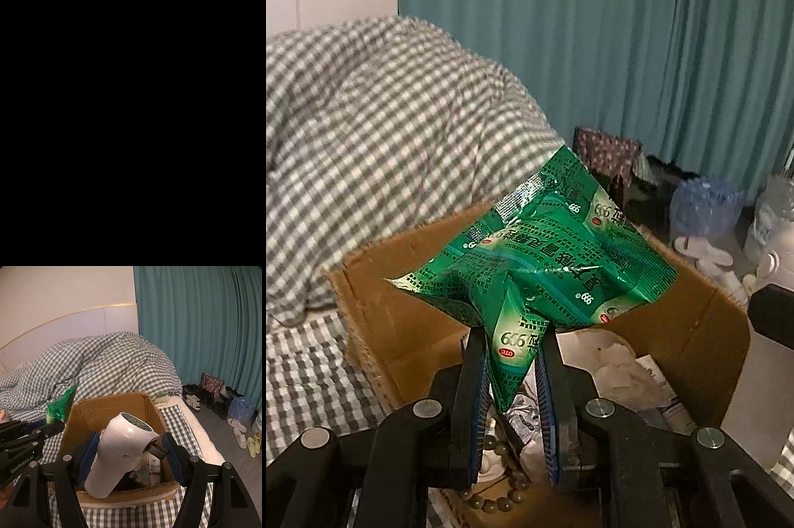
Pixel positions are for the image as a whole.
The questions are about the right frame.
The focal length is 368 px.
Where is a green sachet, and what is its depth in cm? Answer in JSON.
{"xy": [541, 256], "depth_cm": 10.1}
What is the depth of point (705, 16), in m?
1.520
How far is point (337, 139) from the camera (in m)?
0.359
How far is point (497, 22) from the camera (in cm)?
121.9
